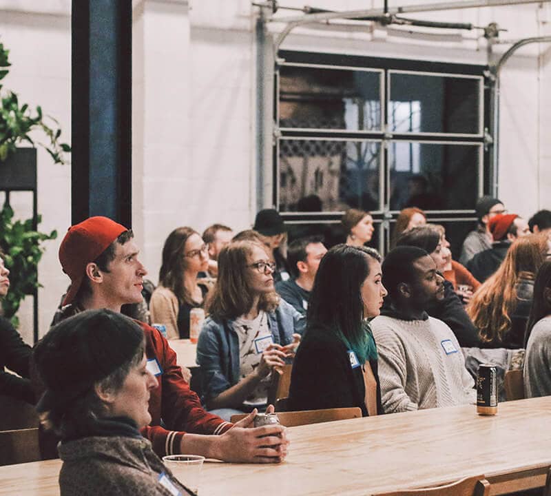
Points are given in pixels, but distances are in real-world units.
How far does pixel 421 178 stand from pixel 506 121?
1361 mm

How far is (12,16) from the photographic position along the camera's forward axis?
12.4m

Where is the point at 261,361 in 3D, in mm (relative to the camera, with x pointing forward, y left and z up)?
(7137, 65, -525)

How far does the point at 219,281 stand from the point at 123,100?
151 cm

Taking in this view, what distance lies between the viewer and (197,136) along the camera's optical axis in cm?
1399

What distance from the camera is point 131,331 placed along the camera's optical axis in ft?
11.0

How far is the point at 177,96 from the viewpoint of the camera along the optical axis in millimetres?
13317

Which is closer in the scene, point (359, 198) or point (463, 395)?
point (463, 395)

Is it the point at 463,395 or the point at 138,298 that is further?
the point at 463,395

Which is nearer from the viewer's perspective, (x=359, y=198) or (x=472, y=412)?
(x=472, y=412)

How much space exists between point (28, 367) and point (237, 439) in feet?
8.81

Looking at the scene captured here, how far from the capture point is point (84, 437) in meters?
3.24

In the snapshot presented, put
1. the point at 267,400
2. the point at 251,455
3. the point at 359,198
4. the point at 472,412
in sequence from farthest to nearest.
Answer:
the point at 359,198
the point at 267,400
the point at 472,412
the point at 251,455

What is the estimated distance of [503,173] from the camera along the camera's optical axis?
1697 cm

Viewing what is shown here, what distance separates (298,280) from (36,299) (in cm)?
218

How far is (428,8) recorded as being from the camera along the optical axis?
13.6m

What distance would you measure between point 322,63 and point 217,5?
1.41 m

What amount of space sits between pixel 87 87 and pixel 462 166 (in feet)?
35.3

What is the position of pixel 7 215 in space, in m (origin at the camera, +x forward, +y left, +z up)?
(10.96, 1.91, 0.23)

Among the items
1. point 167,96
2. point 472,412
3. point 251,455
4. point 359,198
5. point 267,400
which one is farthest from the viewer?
point 359,198

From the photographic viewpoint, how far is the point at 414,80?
16.0 meters

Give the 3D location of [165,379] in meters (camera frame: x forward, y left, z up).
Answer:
(5.30, 0.38, -0.45)

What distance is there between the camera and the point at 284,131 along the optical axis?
1471 centimetres
